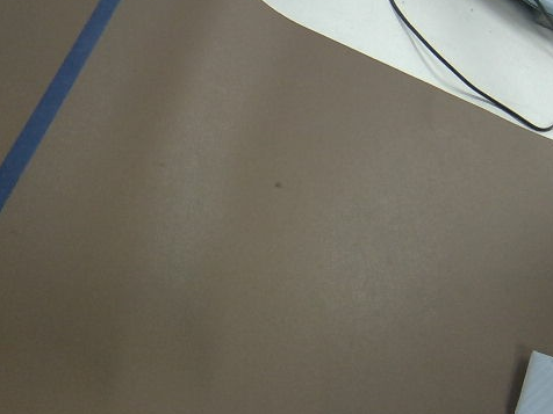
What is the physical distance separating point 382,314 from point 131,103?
6.55 inches

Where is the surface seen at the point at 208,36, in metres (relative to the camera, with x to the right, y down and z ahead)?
(-0.039, -0.098, 0.313)

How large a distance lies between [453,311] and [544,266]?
76 millimetres

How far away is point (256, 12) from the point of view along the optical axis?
33.3 centimetres

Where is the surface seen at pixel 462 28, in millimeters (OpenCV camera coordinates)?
(190, -183, 574)

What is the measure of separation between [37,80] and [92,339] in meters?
0.13

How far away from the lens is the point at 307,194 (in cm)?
28.9

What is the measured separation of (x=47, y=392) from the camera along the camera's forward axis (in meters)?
0.20

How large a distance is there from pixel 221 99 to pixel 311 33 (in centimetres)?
8.5

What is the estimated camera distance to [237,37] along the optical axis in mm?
320

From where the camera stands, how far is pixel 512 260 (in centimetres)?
31.8

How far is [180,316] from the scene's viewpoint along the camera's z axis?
0.24m

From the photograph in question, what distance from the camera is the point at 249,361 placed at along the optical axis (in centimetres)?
23.8

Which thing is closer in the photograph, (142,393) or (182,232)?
(142,393)

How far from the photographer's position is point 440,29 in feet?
1.84

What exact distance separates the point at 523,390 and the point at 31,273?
0.24 metres

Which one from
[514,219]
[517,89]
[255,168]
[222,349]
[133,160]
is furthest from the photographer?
[517,89]

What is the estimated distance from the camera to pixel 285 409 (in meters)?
0.23

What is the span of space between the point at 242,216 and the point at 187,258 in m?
0.04

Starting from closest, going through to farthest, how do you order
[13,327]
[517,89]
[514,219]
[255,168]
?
[13,327] < [255,168] < [514,219] < [517,89]

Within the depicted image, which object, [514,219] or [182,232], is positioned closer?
[182,232]

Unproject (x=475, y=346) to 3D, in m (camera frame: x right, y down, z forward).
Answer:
(0.103, 0.072, 0.284)

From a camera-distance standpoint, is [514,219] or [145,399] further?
[514,219]
